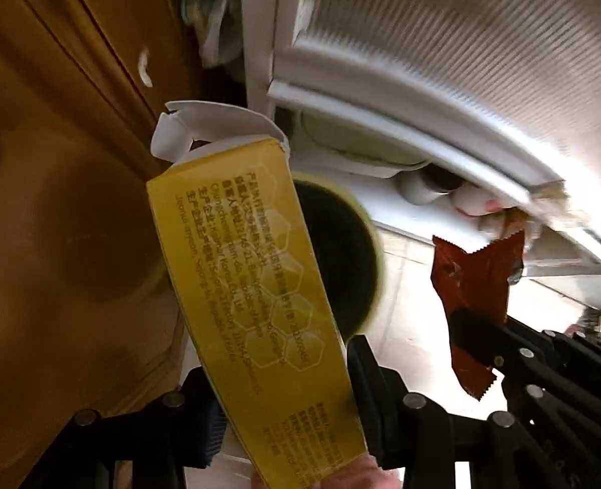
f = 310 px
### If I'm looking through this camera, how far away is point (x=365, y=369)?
9.3 centimetres

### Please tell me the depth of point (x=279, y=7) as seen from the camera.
12.7 centimetres

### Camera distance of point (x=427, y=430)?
6.2 centimetres

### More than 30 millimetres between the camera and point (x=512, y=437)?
Yes

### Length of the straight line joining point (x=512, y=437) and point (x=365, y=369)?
5.3 centimetres

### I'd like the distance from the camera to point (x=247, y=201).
8.4 centimetres

